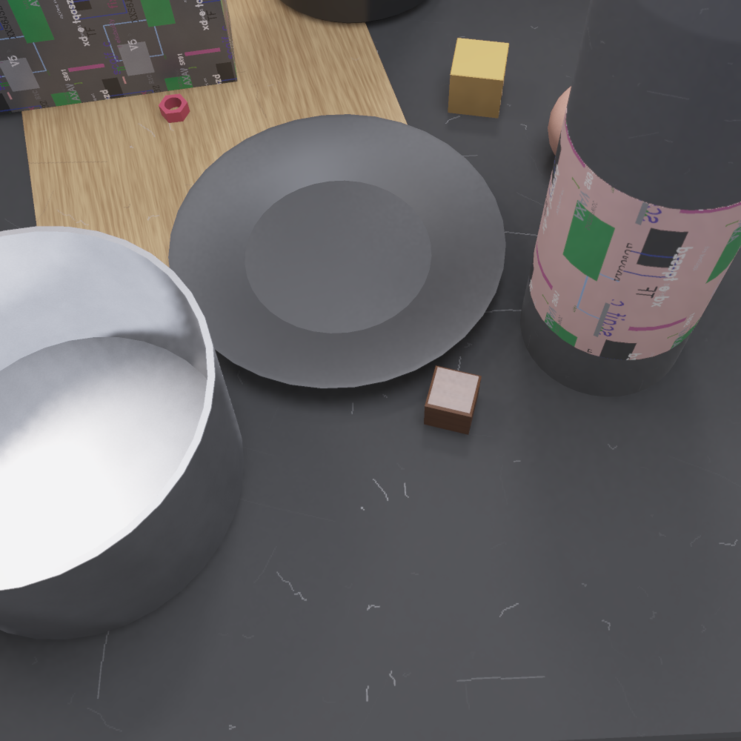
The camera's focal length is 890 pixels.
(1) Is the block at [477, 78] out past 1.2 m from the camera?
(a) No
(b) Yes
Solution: (a) No
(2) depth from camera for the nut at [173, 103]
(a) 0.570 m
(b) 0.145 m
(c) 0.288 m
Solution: (a) 0.570 m
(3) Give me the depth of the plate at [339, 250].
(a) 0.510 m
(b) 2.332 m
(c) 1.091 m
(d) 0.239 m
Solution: (a) 0.510 m
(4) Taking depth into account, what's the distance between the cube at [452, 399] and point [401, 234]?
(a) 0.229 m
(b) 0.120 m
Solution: (b) 0.120 m
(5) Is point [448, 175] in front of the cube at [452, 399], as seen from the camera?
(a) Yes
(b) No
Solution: (b) No
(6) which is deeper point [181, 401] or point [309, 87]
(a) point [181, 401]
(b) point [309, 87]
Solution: (b) point [309, 87]
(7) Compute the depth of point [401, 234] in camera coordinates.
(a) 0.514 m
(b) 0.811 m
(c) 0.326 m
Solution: (a) 0.514 m
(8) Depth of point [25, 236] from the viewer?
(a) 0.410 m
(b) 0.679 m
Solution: (a) 0.410 m
